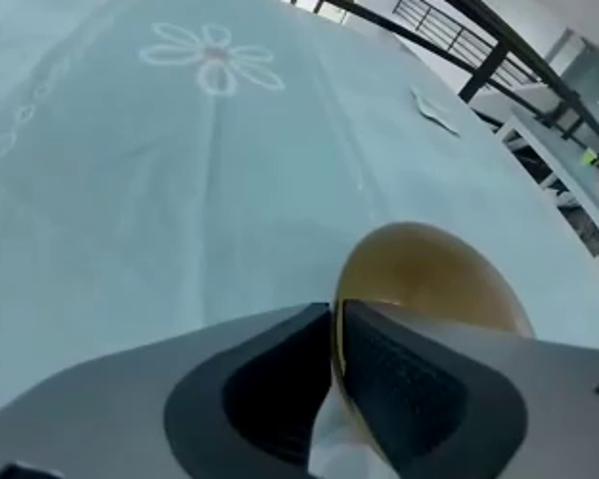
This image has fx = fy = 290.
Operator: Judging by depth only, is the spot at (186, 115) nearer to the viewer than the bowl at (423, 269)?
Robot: No
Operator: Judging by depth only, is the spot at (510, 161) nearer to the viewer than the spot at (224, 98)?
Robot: No
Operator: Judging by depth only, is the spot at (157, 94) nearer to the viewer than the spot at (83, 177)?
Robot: No
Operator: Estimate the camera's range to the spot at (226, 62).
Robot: 0.247 metres
